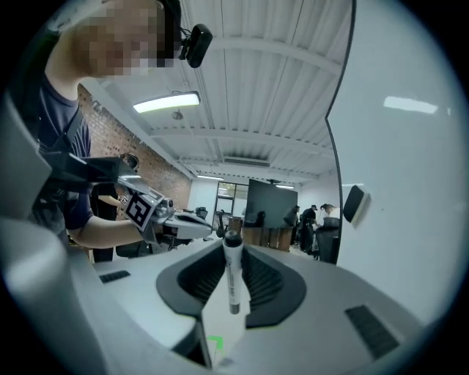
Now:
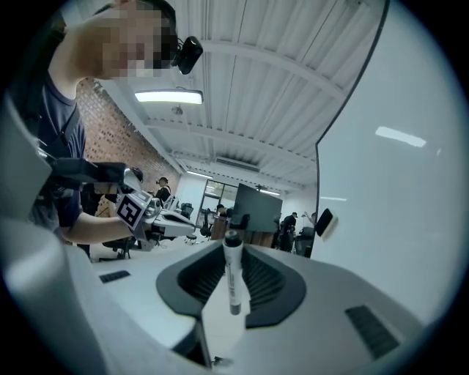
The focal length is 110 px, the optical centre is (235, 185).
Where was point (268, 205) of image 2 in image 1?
[283, 199]
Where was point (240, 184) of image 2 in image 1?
[251, 182]
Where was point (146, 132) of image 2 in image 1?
[151, 142]
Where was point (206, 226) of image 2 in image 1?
[221, 228]
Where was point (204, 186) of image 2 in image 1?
[216, 188]
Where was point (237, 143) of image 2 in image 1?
[242, 139]
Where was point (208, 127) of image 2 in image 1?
[211, 127]
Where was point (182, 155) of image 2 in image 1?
[190, 160]
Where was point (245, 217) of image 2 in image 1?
[260, 214]
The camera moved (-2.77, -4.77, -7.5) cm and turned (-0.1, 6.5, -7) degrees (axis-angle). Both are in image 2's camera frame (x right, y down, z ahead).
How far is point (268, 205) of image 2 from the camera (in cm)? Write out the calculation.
Same point in image 1: (283, 199)
Lens distortion: small
With the camera's turn undone = (283, 199) rotated by (0.1, -6.5, 7) degrees = (267, 203)
Shift in y = 203 − 205 = -2 px, too small to triangulate
Depth by eye ≈ 206.9 cm
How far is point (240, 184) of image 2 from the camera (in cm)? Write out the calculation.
Same point in image 1: (251, 182)
Lens distortion: small
With the camera's turn undone = (251, 182) rotated by (0.1, -6.5, 7) degrees = (239, 183)
Shift in x = 239 − 240 = -1 px, too small to triangulate
Depth by eye ≈ 169.9 cm
